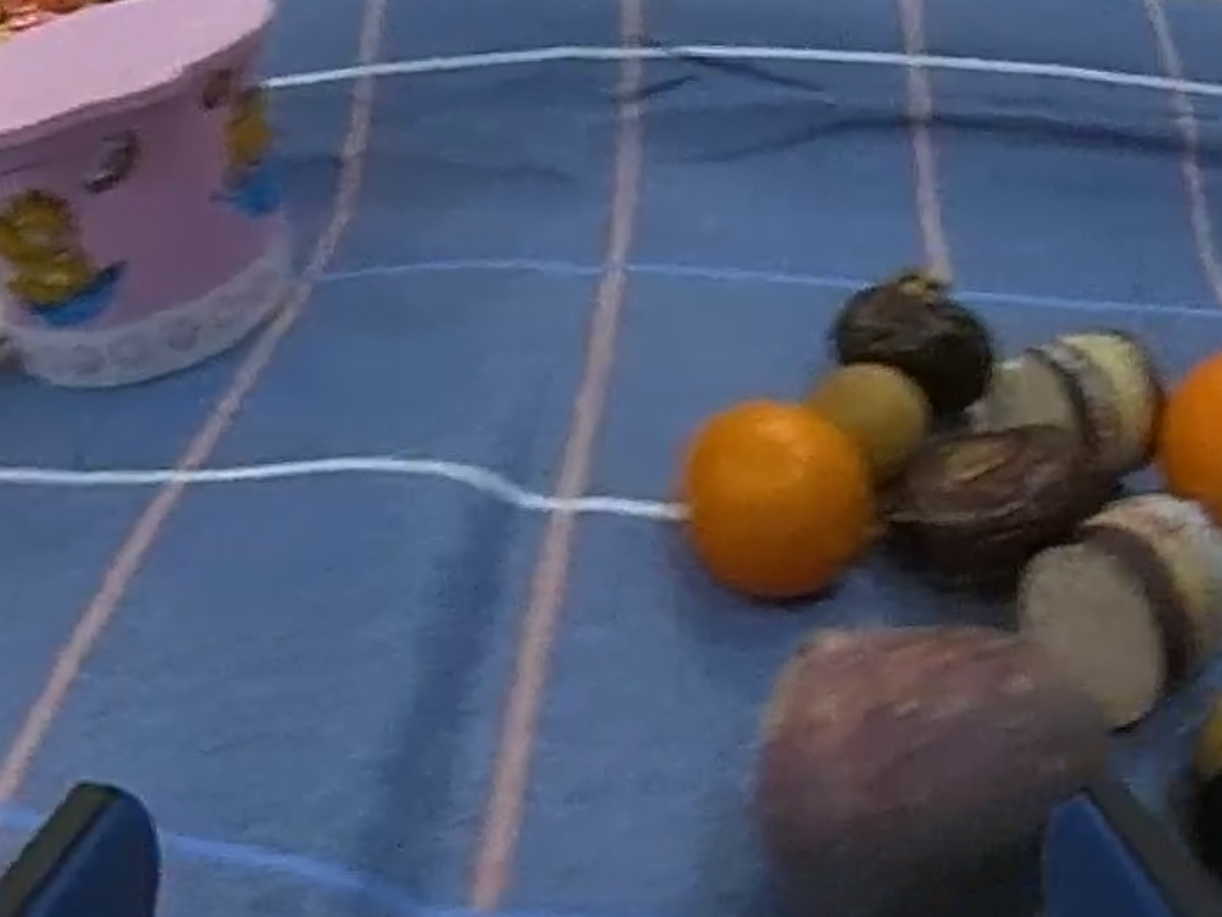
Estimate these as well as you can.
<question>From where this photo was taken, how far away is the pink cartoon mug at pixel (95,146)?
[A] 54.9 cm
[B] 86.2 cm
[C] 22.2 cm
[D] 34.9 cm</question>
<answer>C</answer>
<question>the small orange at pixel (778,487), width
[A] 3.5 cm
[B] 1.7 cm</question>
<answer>A</answer>
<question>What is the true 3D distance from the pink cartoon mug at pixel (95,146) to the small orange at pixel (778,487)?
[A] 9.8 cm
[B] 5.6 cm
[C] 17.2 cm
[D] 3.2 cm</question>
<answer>C</answer>
